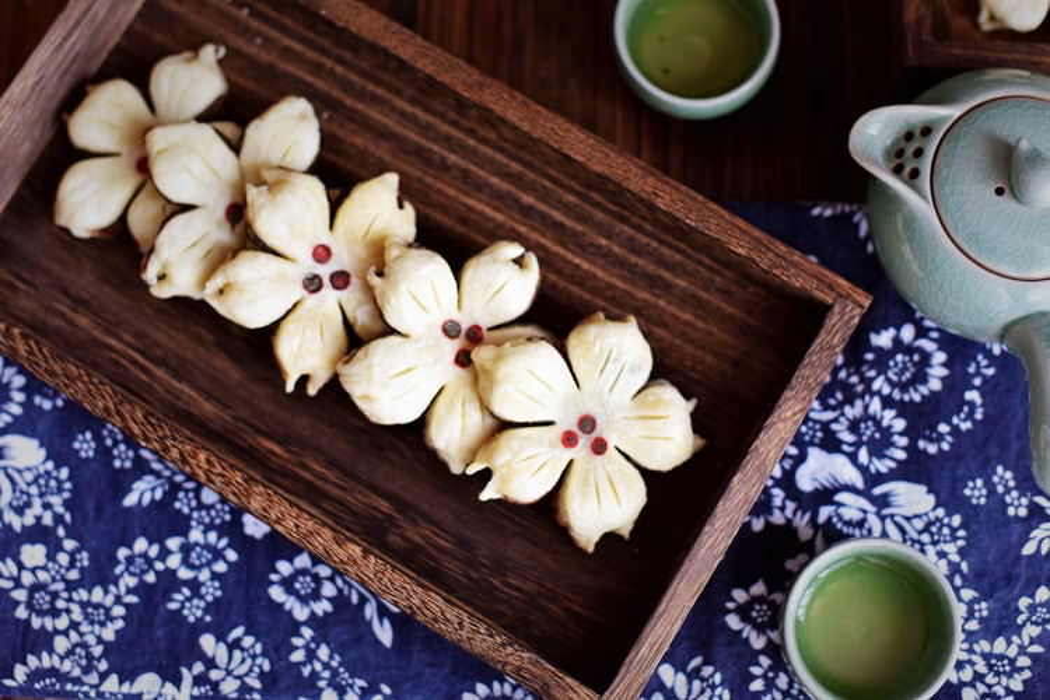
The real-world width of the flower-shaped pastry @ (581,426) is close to 6.1 centimetres.
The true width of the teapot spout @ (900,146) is 2.8 centimetres.
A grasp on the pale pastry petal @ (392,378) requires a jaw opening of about 2.6 centimetres.
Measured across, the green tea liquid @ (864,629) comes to 4.4 centimetres.
